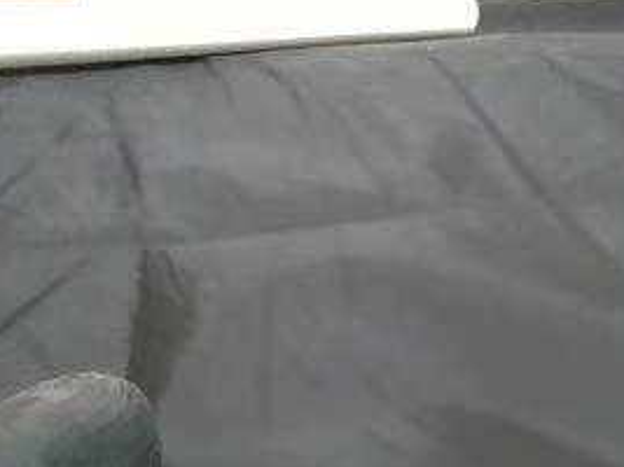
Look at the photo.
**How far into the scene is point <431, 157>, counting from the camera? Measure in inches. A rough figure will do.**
~17 in.

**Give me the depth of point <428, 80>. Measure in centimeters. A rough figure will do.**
~52 cm.

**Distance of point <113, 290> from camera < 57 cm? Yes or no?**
Yes.

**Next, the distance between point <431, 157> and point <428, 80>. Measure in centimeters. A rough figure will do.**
~9 cm.

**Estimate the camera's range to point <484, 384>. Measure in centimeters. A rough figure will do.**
~30 cm.

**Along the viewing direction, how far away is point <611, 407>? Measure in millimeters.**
~290 mm.

